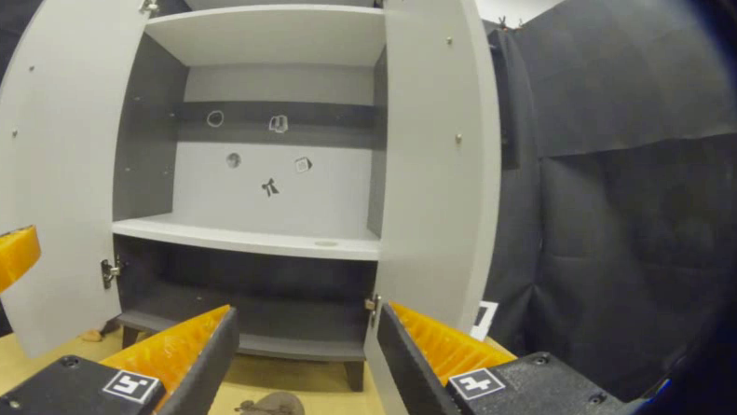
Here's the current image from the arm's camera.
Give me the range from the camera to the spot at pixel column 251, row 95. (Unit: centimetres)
64.6cm.

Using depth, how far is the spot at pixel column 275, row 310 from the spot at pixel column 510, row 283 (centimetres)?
93.7cm.

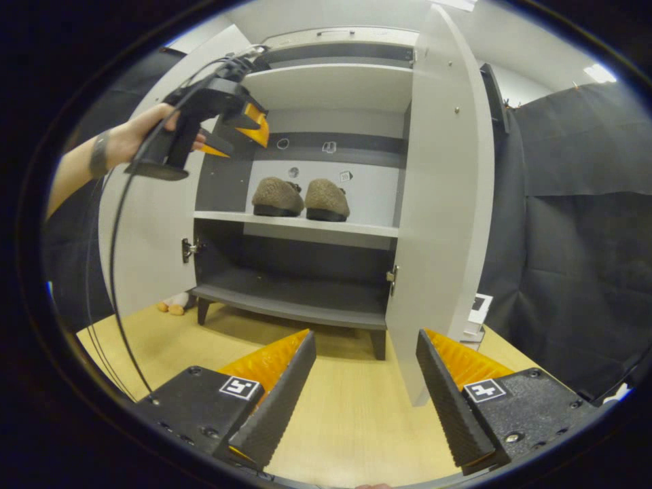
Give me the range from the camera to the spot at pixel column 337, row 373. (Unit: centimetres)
35.4cm.

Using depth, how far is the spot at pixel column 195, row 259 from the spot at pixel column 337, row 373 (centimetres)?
43.3cm.

